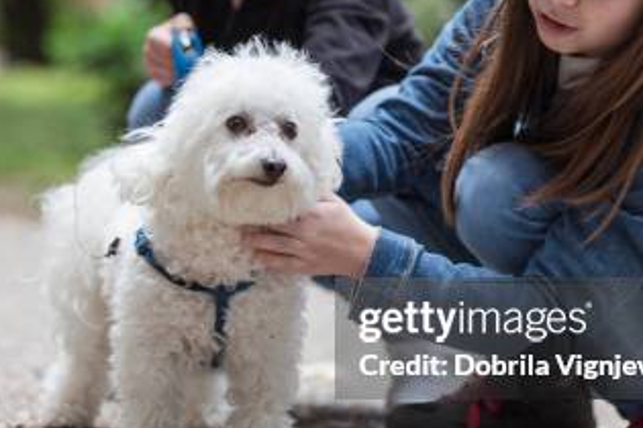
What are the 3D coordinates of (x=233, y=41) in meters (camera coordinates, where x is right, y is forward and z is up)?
(-0.25, 4.01, 0.48)

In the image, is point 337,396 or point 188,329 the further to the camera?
point 337,396

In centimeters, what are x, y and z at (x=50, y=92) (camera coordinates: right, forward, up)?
(-298, 1558, 134)

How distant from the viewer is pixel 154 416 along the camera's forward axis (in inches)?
125

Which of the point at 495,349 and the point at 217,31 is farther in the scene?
the point at 217,31

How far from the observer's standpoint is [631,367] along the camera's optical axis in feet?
11.2

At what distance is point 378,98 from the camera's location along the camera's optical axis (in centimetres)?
364

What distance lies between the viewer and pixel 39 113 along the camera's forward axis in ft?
43.3

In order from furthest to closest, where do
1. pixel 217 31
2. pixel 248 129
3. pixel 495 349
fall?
pixel 217 31 → pixel 495 349 → pixel 248 129

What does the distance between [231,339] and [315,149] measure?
0.48 meters

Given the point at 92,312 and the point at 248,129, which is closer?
the point at 248,129

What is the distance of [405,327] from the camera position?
3.36m

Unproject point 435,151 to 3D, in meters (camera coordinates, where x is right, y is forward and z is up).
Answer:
(0.29, 3.68, 0.16)

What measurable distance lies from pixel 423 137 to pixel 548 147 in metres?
0.38

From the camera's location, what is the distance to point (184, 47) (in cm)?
356

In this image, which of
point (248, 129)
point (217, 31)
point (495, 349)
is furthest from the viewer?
point (217, 31)

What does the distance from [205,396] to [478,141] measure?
94 cm

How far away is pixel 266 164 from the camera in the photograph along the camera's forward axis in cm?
283

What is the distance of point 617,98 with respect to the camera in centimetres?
316

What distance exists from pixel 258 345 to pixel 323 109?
552 mm

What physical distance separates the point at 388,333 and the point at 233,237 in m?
0.60

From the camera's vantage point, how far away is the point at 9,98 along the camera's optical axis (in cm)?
1454

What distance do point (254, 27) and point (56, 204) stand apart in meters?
0.77
